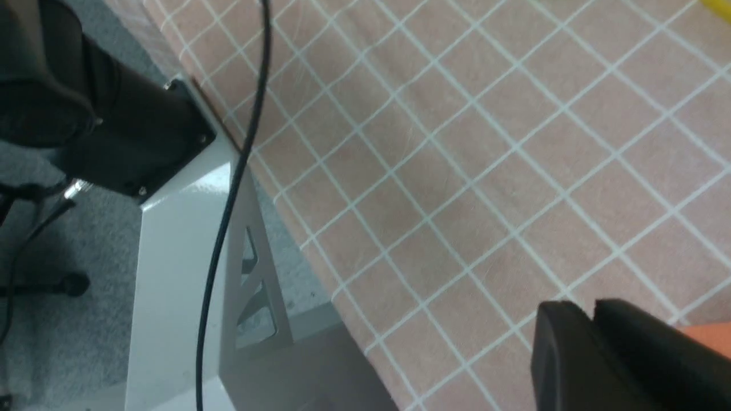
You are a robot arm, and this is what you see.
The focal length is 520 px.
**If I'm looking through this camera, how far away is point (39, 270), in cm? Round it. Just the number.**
177

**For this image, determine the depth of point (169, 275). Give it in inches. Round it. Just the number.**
18

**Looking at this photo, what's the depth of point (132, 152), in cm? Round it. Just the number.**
41

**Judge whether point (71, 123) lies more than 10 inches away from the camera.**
yes

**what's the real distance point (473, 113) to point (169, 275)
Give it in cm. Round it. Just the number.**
30

